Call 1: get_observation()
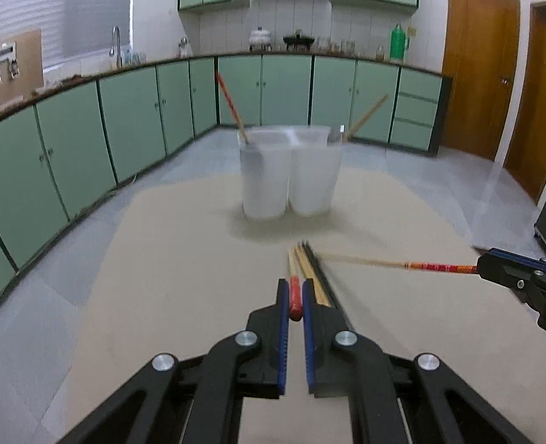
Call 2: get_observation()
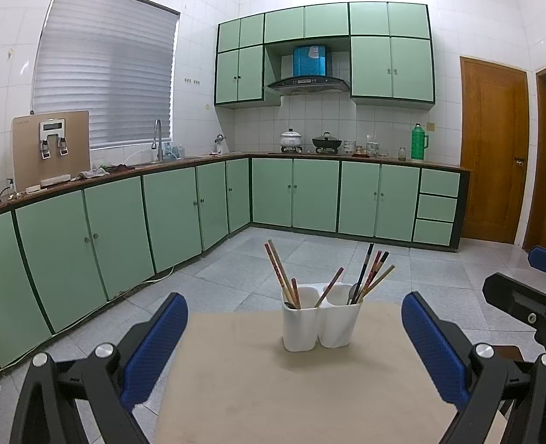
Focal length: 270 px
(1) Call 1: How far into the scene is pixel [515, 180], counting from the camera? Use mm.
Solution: The camera is 1774mm from pixel [515, 180].
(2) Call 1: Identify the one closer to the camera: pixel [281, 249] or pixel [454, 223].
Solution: Pixel [281, 249] is nearer.
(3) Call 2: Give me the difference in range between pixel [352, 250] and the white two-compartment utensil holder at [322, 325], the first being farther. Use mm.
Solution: Pixel [352, 250] is 1737mm farther back.
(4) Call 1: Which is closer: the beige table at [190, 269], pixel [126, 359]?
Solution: It looks like pixel [126, 359] is nearer.
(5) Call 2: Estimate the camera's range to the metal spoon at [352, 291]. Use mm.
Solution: Its depth is about 488mm.
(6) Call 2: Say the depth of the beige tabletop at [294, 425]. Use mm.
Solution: Approximately 314mm.
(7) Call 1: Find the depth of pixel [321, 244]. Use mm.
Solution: About 354mm.
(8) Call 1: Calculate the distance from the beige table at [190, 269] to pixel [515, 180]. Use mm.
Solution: Straight line: 2903mm.
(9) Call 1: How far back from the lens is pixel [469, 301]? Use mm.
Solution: 254mm from the camera.
